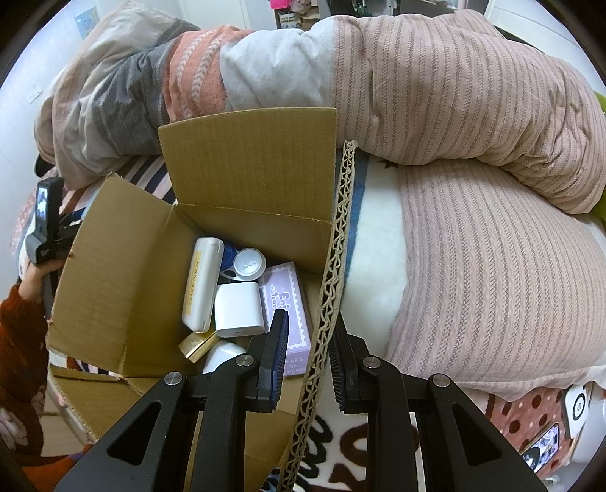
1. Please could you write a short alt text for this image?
Black gripper fingers straddle the flap of an open cardboard box of small items, beside a pink ribbed pillow and a bunched-up duvet.
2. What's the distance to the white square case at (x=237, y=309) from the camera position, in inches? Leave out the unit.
7.5
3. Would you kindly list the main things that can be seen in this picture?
An open cardboard box, white cases, a small round container, a lilac packet, a pillow, a duvet, black gripper fingers, a phone-like device and a person's hand holding a dark device.
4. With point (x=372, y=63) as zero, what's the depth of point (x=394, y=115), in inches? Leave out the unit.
1.3
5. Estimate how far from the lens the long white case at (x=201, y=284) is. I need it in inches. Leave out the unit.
7.3
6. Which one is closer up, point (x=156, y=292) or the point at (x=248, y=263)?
point (x=156, y=292)
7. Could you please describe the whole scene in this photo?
An open cardboard box holding several small items sits on what looks like a bed, with a rumpled duvet behind it and a ribbed pink pillow to the right. Two black gripper fingers reach in from the bottom, one on each side of the box's right-hand flap. At the left edge, a hand at the end of a rust-coloured patterned sleeve holds a dark device.
